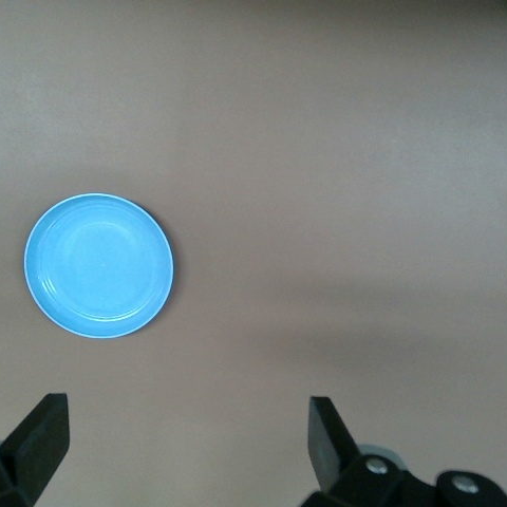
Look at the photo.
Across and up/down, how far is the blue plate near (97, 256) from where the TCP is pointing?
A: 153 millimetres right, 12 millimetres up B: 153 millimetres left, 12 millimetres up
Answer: B
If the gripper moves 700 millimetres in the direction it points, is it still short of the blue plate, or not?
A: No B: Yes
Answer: A
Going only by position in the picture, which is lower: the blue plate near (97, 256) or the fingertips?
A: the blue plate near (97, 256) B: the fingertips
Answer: B
